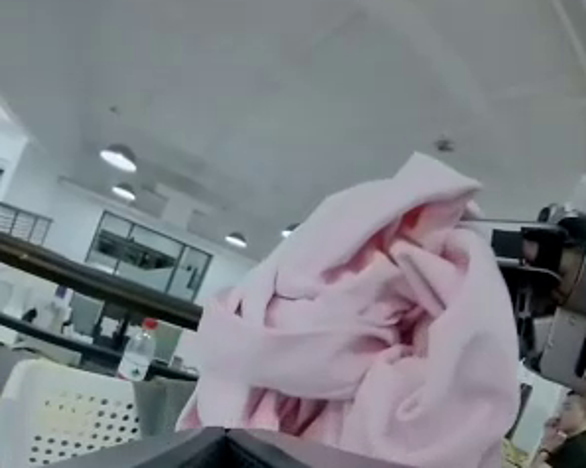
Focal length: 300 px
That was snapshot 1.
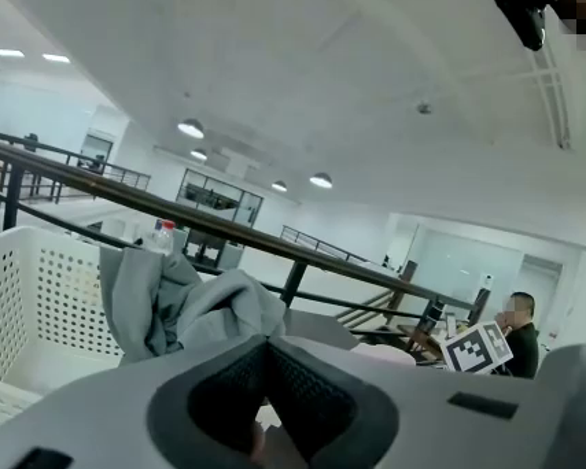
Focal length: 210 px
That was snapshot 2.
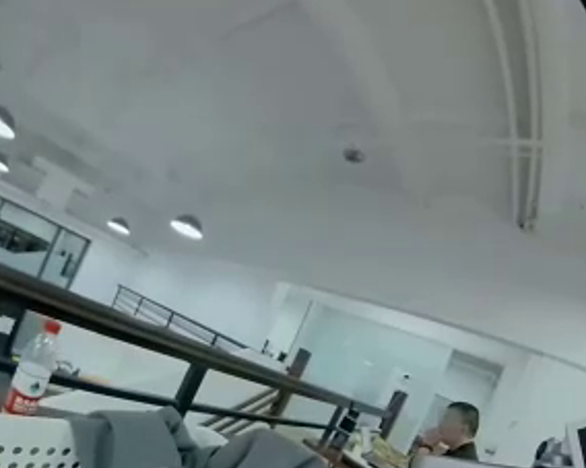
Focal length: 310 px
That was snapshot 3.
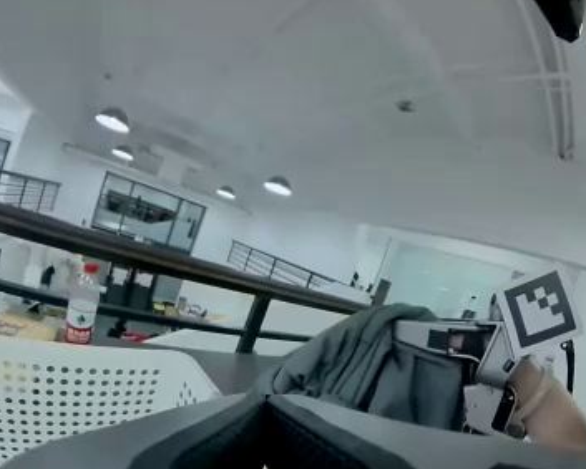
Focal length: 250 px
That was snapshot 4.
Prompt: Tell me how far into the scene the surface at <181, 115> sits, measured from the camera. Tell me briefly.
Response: Close to 4.63 m.

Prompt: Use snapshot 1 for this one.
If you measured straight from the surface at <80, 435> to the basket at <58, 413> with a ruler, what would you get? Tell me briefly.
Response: They're about 0.04 m apart.

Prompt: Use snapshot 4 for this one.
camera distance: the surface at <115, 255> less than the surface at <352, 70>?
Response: Yes

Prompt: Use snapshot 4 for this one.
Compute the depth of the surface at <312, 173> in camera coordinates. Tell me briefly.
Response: It's roughly 5.62 m from the lens.

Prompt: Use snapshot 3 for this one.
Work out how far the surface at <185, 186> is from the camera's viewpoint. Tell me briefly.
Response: It's roughly 5.54 m from the lens.

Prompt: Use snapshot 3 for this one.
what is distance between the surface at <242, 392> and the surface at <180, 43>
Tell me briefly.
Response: roughly 3.92 m

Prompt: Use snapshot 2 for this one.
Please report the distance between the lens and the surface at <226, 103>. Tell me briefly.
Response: Roughly 4.09 m from the viewpoint.

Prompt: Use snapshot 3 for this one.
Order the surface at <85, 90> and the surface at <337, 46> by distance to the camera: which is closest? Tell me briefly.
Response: The surface at <337, 46>.

